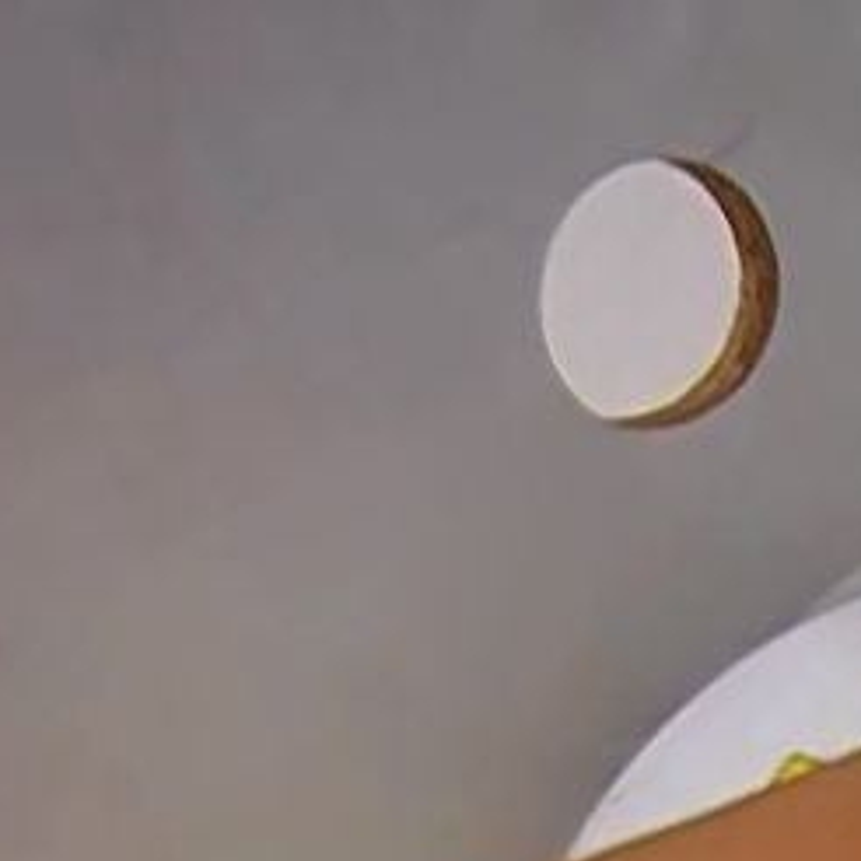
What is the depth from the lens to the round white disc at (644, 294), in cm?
46.5
